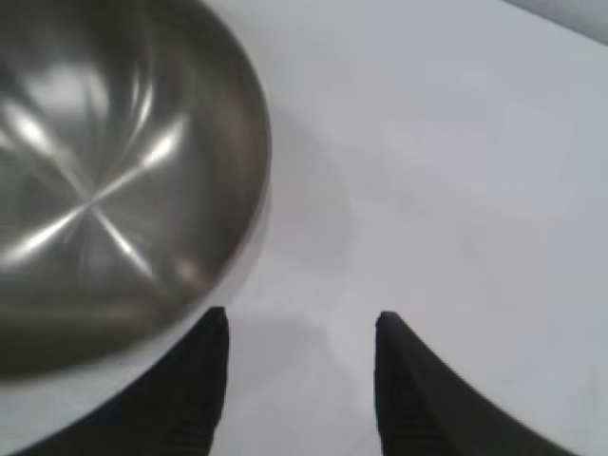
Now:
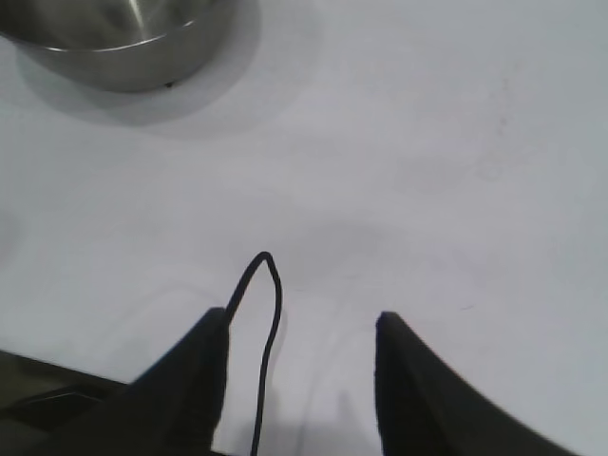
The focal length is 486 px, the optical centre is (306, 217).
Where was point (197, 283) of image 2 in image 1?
out of view
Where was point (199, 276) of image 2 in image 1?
out of view
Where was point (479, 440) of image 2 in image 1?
on the gripper
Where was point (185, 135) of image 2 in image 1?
out of view
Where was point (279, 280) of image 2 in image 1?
out of view
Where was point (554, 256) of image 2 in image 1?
out of view
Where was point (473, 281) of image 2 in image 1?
out of view
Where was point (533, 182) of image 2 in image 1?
out of view
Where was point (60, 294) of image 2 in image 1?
out of view
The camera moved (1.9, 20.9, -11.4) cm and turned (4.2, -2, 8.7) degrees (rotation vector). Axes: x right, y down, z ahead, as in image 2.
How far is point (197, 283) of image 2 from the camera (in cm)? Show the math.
Match in image 1: out of view, so can't triangulate
Estimated depth: about 29.6 cm
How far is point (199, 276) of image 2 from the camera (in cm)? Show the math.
Match in image 1: out of view, so can't triangulate
Estimated depth: about 29.8 cm
